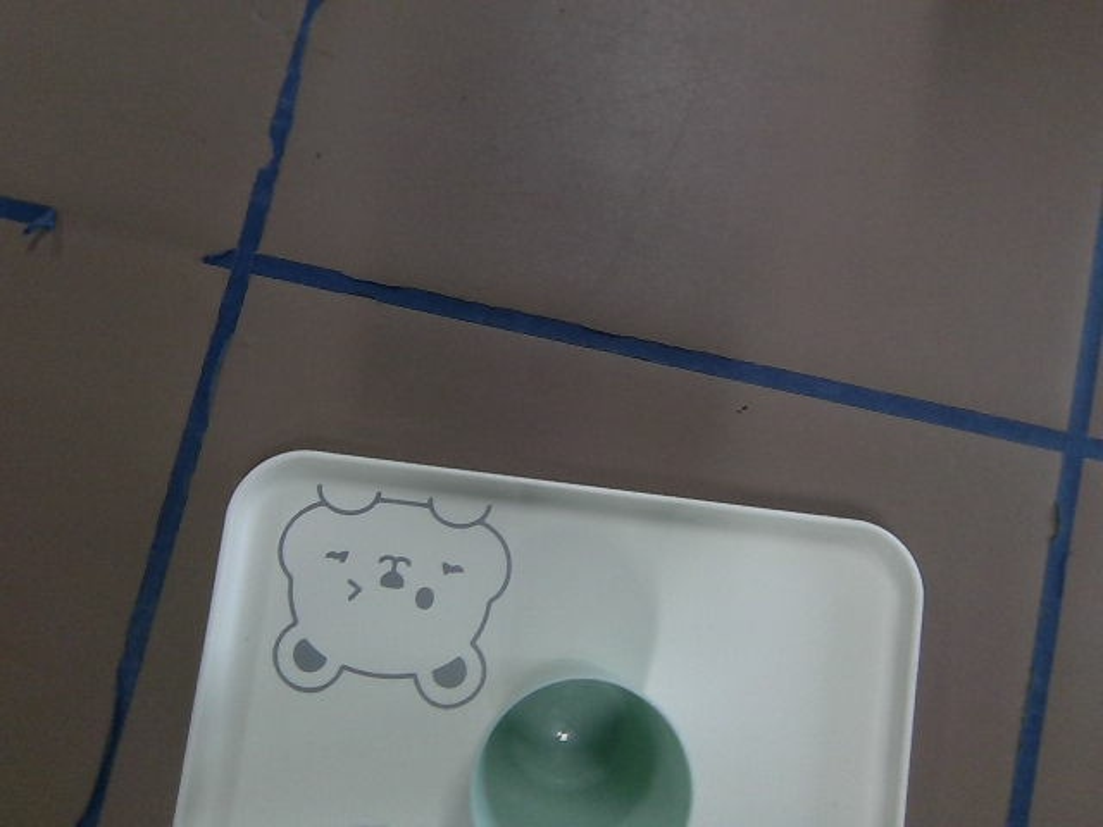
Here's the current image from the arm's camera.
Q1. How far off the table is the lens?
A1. The camera is at 36.4 centimetres.

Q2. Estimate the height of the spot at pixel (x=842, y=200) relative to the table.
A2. Its height is 0.0 centimetres.

